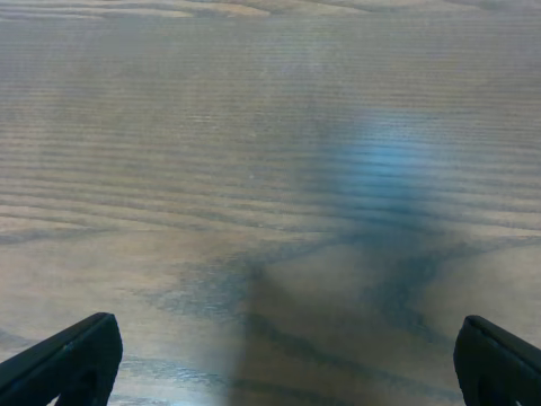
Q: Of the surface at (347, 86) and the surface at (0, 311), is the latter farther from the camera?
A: nope
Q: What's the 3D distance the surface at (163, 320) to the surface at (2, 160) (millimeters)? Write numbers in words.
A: one hundred sixty millimetres
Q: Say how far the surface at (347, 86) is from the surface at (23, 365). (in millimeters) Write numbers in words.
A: two hundred thirty millimetres
